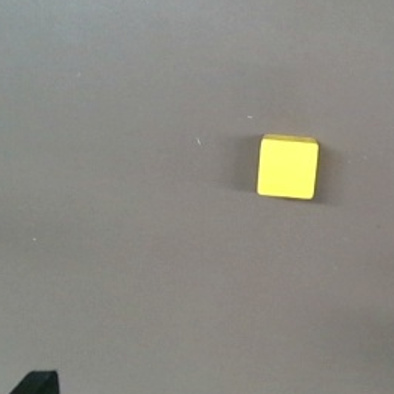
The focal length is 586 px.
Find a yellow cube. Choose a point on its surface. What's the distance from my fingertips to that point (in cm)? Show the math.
Where the fingertips would meet: at (236, 390), depth ≈ 16.4 cm
Yellow cube: at (287, 168), depth ≈ 51.2 cm
Ahead = object depth − fingertip depth = 51.2 − 16.4 = 34.8 cm
Right of the fingertips ≈ 2.1 cm
Down from the fingertips ≈ -6.8 cm
Total distance = √(ahead² + right² + down²) = √(34.8² + 2.1² + (-6.8)²) = 35.5 cm
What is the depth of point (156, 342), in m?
0.595
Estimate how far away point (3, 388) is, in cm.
61.2
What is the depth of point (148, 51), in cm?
54.7
